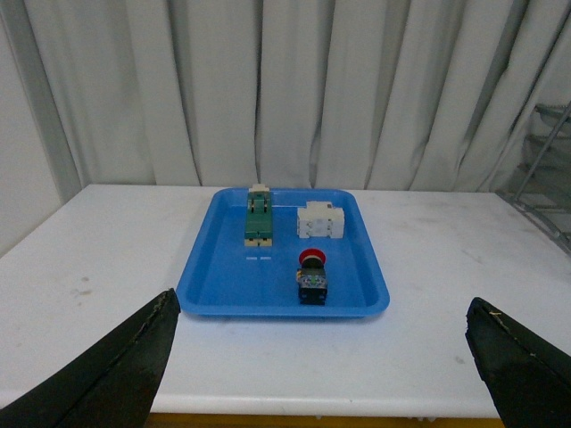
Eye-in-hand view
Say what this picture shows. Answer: The picture shows a gripper's view of a white table holding a blue tray with several small parts, in front of pale curtains.
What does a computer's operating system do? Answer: It manages the computer's hardware and lets other programs run on it.
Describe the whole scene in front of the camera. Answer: A blue tray with a few small objects on it, including a green one, a whitish one and a black one with a red rim, sits on a white table. Pale curtains hang behind the table, and a dark gripper finger shows at each side of the view. Part of a grey rack or shelf is visible at the right edge.
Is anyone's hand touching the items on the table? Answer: No, no hands are visible.
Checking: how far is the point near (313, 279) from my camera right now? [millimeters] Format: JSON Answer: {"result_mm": 454}
